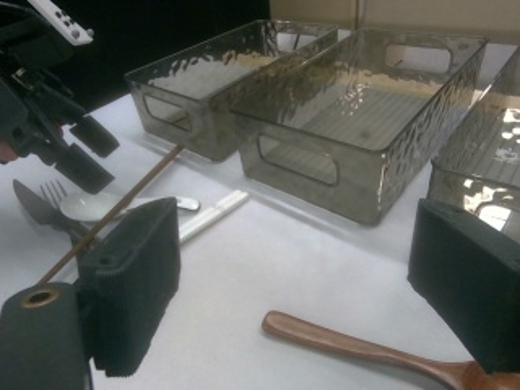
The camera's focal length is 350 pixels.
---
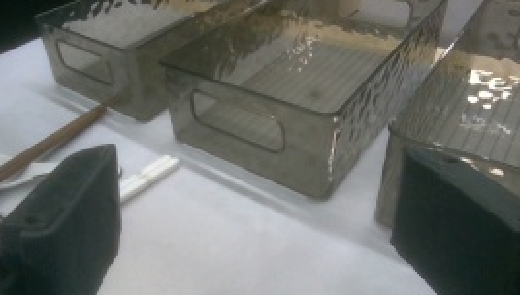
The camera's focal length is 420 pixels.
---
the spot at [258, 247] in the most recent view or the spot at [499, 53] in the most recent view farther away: spot at [499, 53] in the most recent view
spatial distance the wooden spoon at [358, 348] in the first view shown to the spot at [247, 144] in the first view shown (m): 0.20
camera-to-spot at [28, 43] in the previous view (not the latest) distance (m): 0.25
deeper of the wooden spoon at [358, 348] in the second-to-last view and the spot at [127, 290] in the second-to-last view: wooden spoon at [358, 348] in the second-to-last view
